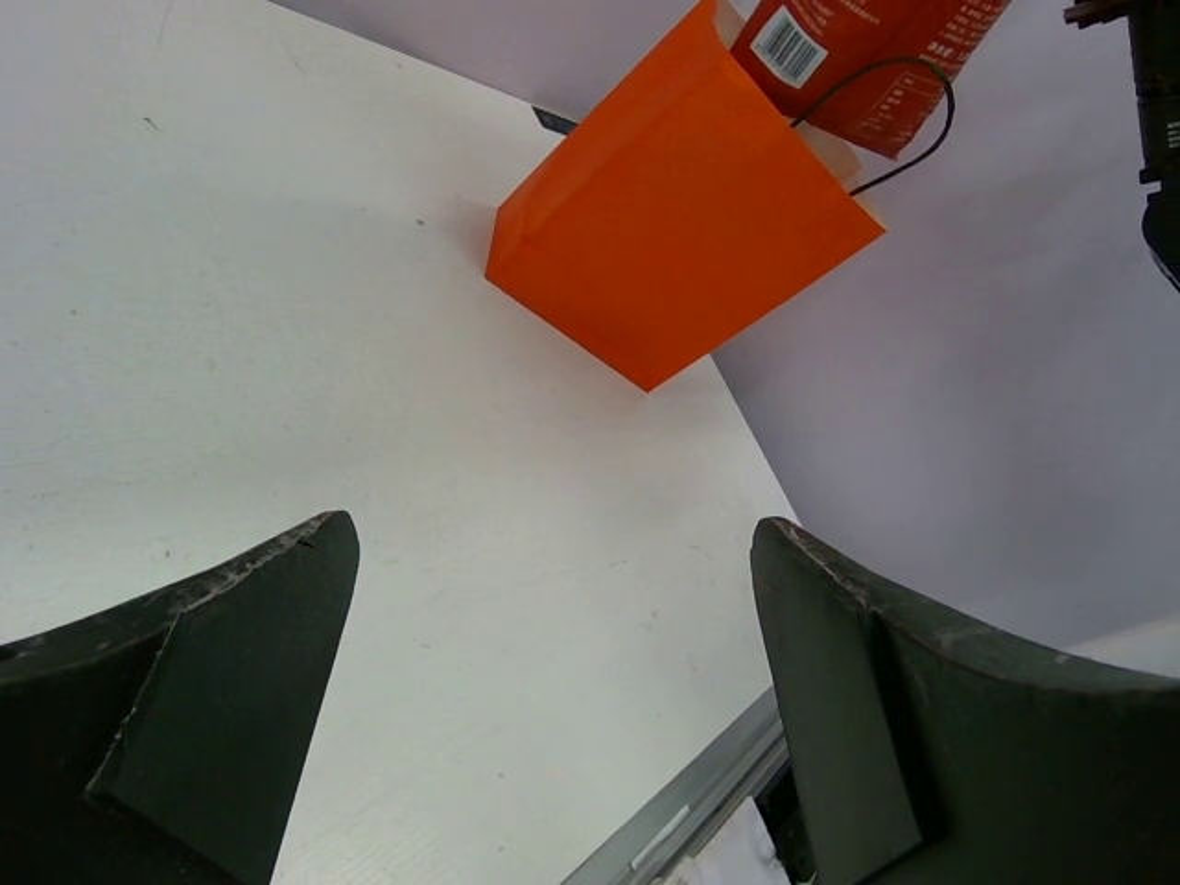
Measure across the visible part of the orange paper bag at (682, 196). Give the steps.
Physical size ≈ 26.0 cm
Edge pixels: (531, 308), (785, 122)
Apparent size = √((785 − 531)² + (308 − 122)²) = 315 px
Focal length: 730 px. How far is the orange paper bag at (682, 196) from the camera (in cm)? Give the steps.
Depth = focal length × physical size / apparent size = 730 × 26.0 / 315 = 60.3 cm
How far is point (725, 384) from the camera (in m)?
0.876
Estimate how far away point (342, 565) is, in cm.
14.4
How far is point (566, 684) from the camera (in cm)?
48.6
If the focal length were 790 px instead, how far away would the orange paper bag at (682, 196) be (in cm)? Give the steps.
Depth = focal length × physical size / apparent size = 790 × 26.0 / 315 = 65.2 cm
